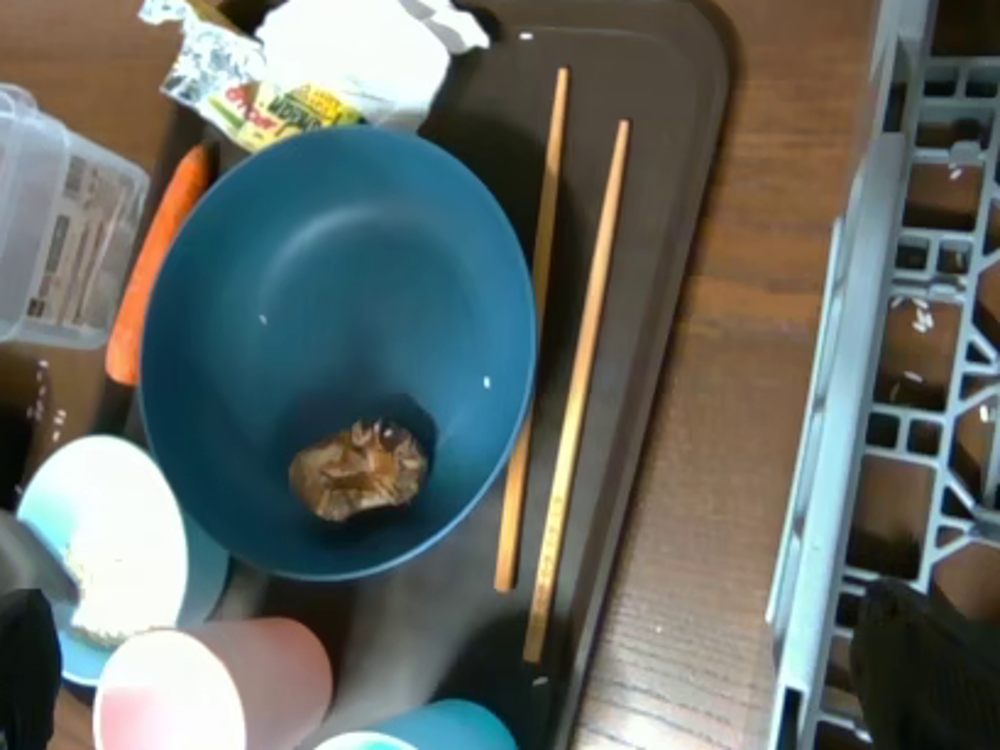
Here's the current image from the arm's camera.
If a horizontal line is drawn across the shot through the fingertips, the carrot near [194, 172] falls above it.
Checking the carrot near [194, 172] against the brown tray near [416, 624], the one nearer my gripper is the brown tray.
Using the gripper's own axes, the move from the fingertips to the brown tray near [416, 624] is 0.7 inches to the left, 7.5 inches down and 8.3 inches forward.
